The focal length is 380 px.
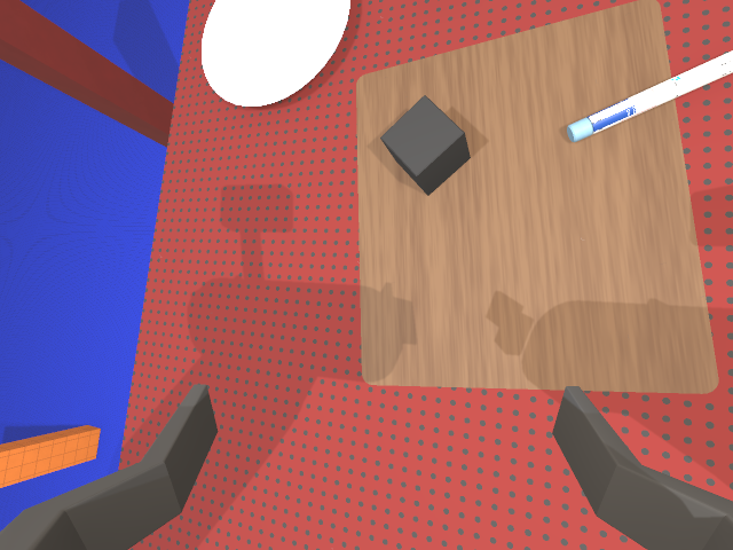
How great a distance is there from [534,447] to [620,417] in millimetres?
63

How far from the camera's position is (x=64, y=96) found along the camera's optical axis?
212.2cm

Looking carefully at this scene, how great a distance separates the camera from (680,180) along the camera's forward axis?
28.0 cm

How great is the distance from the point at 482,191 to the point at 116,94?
1.508 metres

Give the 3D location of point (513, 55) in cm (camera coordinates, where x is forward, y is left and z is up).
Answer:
(33.5, -12.9, 19.2)

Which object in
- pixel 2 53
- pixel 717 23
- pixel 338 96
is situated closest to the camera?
pixel 717 23

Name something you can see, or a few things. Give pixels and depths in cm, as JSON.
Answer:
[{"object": "plate", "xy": [269, 46], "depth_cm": 43.0}, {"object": "cube", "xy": [427, 144], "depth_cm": 30.0}, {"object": "marker", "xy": [652, 97], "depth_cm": 28.1}]

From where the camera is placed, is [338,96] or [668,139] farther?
[338,96]

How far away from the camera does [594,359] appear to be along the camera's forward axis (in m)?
0.283

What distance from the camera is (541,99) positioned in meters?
0.322

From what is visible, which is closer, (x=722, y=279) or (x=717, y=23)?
(x=722, y=279)

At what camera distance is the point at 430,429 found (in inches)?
12.53

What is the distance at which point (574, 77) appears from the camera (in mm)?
315

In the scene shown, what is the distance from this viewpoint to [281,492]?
1.172ft

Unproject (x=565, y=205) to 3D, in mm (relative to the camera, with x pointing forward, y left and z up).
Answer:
(305, -158, 55)

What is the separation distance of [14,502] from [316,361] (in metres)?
2.411

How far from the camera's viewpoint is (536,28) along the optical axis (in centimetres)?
33.1

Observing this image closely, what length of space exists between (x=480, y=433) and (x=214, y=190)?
1.208ft
